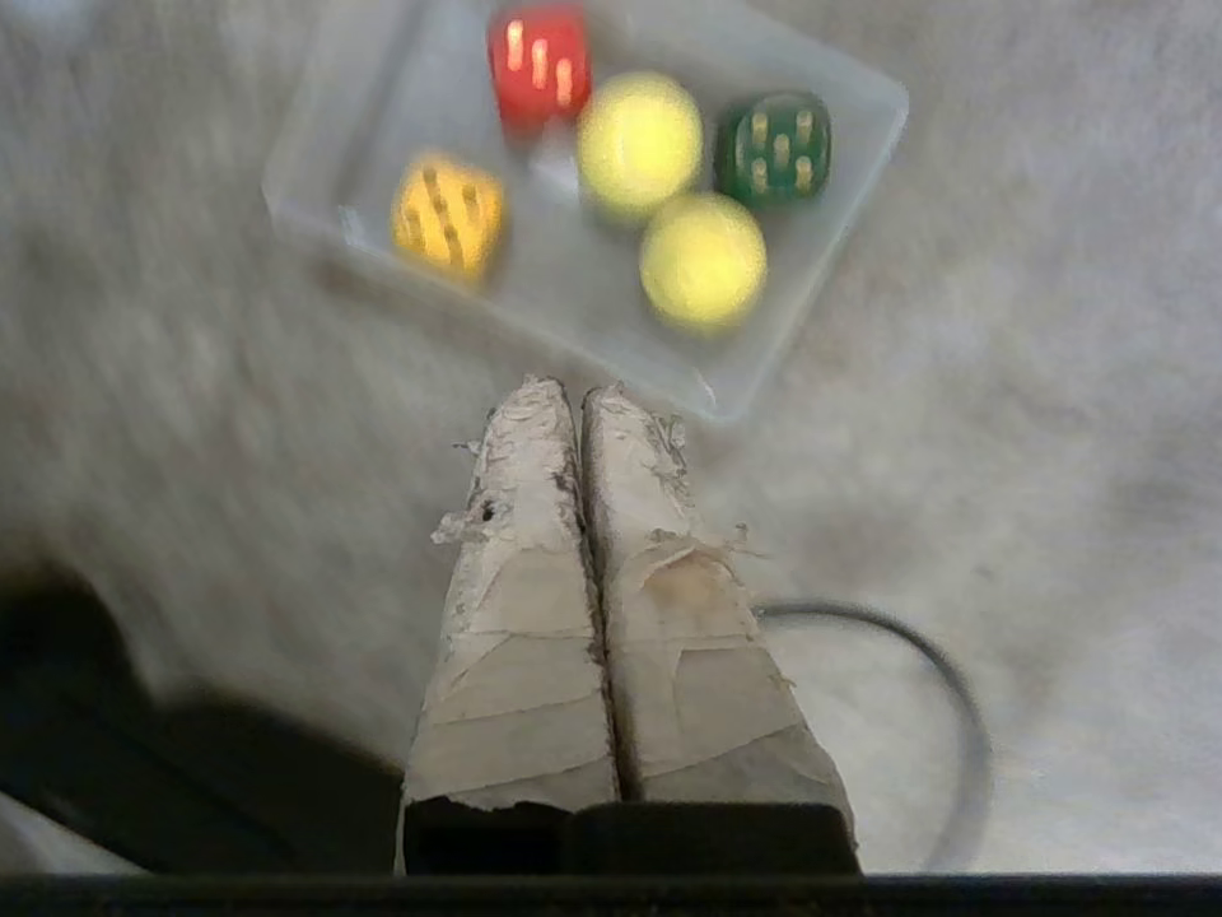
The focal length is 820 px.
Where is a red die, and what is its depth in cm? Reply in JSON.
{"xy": [560, 65], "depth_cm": 39.9}
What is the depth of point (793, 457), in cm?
49.2
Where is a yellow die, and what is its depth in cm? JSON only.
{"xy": [447, 220], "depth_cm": 42.2}
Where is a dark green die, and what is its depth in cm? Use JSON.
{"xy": [775, 125], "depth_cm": 39.9}
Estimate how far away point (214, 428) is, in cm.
50.5
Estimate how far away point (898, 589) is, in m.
0.51
